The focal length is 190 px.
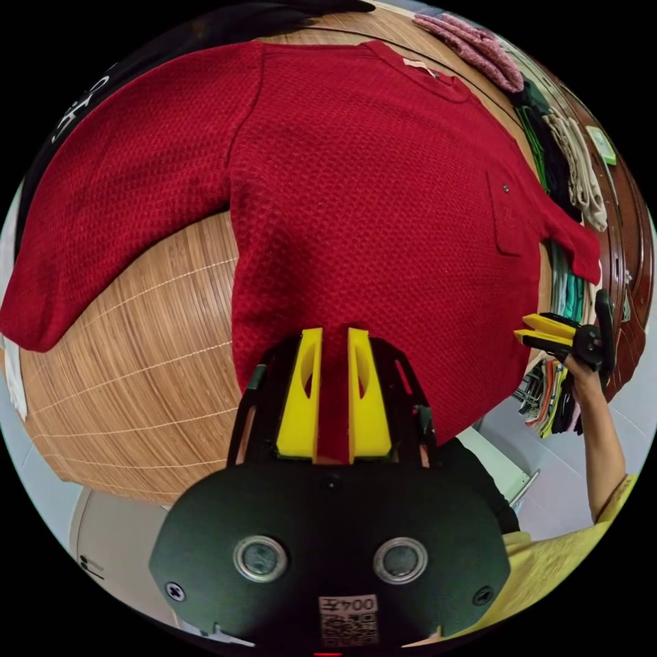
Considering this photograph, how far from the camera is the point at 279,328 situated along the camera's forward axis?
19.9cm

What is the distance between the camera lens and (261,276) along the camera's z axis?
0.172 m

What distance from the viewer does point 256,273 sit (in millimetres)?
170

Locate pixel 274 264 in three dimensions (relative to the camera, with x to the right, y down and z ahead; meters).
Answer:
(-0.053, -0.067, 0.171)

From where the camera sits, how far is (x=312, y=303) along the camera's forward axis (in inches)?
8.27

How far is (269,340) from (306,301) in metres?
0.056

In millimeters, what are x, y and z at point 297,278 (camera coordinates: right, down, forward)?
(-34, -58, 189)

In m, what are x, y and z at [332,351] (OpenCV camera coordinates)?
(0.002, 0.018, 0.231)

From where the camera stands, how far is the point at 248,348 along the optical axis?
191 mm

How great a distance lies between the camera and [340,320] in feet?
0.739

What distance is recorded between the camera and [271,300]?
0.185 m

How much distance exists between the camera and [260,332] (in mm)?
192

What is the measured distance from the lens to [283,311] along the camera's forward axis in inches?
7.68
